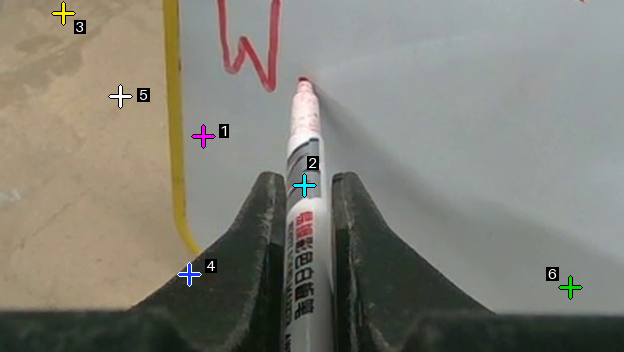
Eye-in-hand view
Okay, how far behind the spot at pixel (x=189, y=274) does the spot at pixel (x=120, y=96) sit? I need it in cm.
28.0 cm more distance.
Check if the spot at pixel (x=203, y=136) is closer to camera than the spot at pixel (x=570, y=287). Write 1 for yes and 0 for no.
0
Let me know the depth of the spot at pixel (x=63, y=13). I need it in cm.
40.3 cm.
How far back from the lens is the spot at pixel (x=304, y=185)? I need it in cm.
Close to 13.1 cm.
